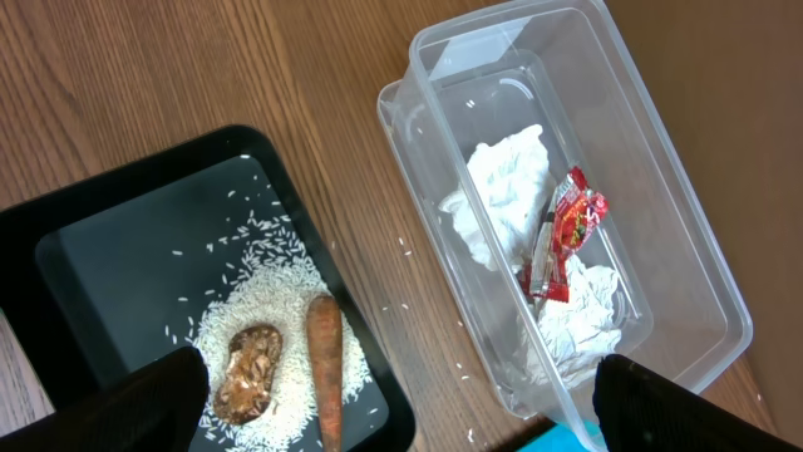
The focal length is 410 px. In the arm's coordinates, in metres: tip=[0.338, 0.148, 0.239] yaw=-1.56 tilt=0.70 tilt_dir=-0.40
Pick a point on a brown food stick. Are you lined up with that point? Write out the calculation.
Brown food stick: at (324, 325)
Where the gripper would land if lowered vertically: (306, 321)
Offset right in the image ≈ 0.012 m
Offset up in the image ≈ -0.002 m
Image right, in the arm's axes = (cos(yaw), sin(yaw)) = (cos(-1.56), sin(-1.56)) = (0.011, -1.000)
Image up, in the arm's axes = (-sin(yaw), cos(yaw)) = (1.000, 0.011)
Move = offset right × image right + offset up × image up = 0.012 × (0.011, -1.000) + (-0.002) × (1.000, 0.011) = (-0.002, -0.012) m
Goal = tip + move = (0.338, 0.148) + (-0.002, -0.012) = (0.336, 0.136) m
Distance to move = √((-0.002)² + (-0.012)²) = 0.012 m
Lined up (within 0.02 m)? 0.012 < 0.02, so yes
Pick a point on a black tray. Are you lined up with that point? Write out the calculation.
Black tray: at (93, 237)
Where the gripper would land if lowered vertically: (306, 321)
Offset right in the image ≈ -0.149 m
Offset up in the image ≈ 0.057 m
Image right, in the arm's axes = (cos(yaw), sin(yaw)) = (cos(-1.56), sin(-1.56)) = (0.011, -1.000)
Image up, in the arm's axes = (-sin(yaw), cos(yaw)) = (1.000, 0.011)
Move = offset right × image right + offset up × image up = -0.149 × (0.011, -1.000) + 0.057 × (1.000, 0.011) = (0.055, 0.150) m
Goal = tip + move = (0.338, 0.148) + (0.055, 0.150) = (0.393, 0.298) m
Distance to move = √(0.055² + 0.150²) = 0.160 m
Lined up (within 0.02 m)? 0.160 ≥ 0.02, so no
